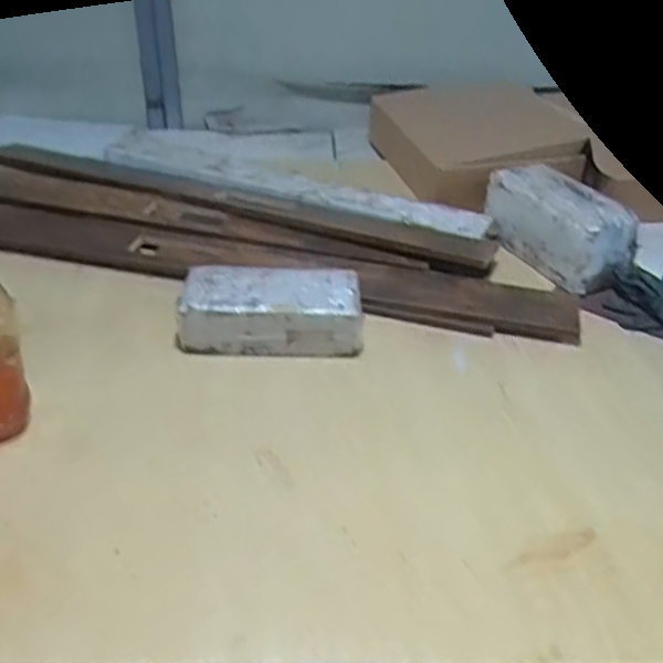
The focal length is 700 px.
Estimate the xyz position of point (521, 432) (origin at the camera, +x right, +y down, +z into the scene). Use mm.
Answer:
(194, 104, 718)

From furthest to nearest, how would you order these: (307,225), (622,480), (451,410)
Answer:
(307,225) → (451,410) → (622,480)

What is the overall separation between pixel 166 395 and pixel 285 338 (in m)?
0.15

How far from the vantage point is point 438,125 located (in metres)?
1.34

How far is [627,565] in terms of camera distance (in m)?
0.59

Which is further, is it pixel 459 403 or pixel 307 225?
pixel 307 225

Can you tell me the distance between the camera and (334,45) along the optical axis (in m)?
1.40

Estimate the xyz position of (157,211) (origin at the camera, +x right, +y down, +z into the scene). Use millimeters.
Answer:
(-264, -182, 1062)

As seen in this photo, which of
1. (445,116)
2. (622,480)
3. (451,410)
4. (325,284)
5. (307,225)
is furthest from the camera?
(445,116)

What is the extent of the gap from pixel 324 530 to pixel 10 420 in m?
0.33

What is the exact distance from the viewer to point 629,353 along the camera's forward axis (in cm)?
82.9

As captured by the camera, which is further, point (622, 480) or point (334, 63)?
point (334, 63)

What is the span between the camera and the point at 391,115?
4.327 feet

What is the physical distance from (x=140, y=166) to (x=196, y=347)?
0.52 m

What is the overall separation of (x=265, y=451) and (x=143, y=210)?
545 millimetres

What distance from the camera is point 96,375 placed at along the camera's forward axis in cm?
79.6

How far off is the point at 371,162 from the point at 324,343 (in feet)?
1.97

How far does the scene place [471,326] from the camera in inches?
33.55

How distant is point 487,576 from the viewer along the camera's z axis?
0.57 meters

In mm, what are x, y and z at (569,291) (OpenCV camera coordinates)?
(319, -54, 939)

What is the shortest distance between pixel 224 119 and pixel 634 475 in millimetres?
1092

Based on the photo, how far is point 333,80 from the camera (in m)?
1.44

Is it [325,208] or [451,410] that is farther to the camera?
[325,208]
